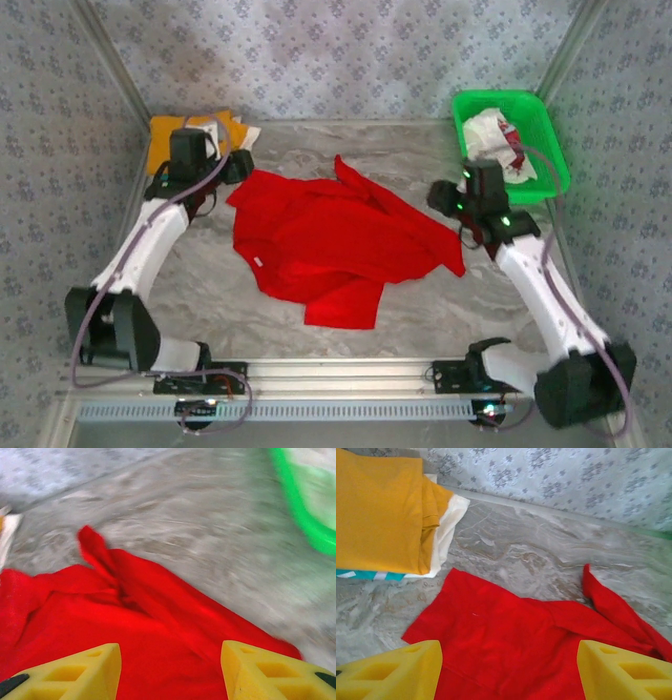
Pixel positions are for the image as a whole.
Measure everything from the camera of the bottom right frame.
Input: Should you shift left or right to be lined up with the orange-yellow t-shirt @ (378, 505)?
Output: Left
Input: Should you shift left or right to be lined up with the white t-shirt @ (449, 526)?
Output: Left
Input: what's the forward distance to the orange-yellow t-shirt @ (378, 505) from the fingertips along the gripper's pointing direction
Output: Approximately 23.2 centimetres
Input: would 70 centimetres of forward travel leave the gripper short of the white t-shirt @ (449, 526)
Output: No
